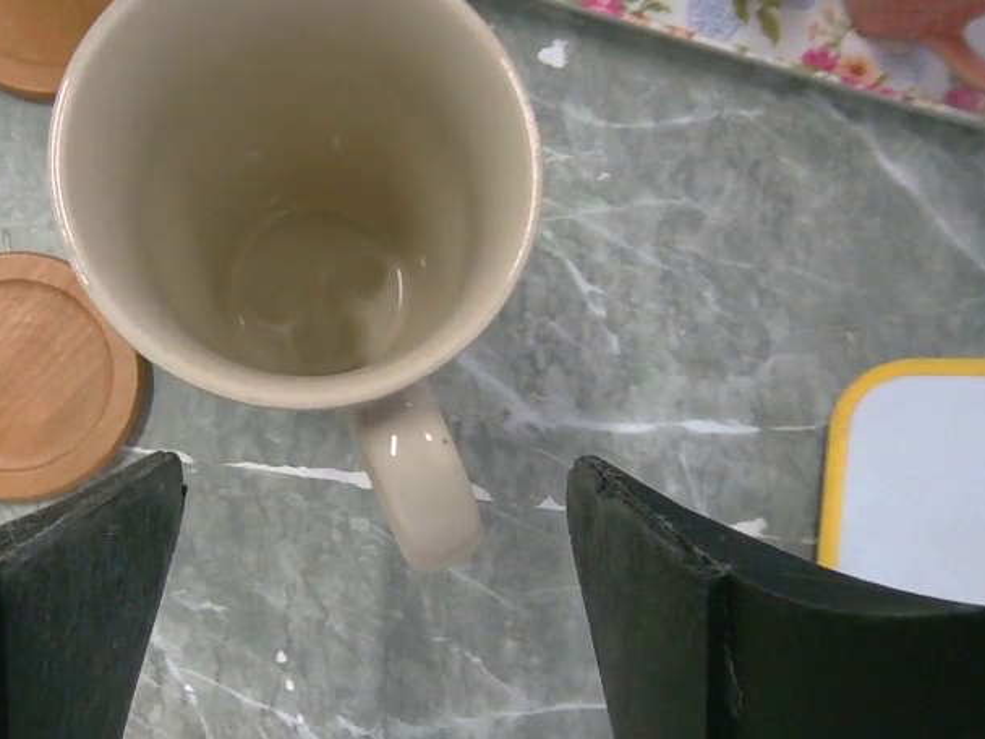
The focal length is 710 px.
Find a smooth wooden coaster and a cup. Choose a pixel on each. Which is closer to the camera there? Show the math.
Smooth wooden coaster: at (12, 371), depth ≈ 25.3 cm
Cup: at (294, 141), depth ≈ 20.9 cm
Depths: 20.9 < 25.3
Answer: cup
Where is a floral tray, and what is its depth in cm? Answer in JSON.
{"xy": [794, 36], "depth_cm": 28.9}
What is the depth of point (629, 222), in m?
0.282
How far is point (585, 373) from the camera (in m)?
0.278
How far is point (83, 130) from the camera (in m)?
0.130
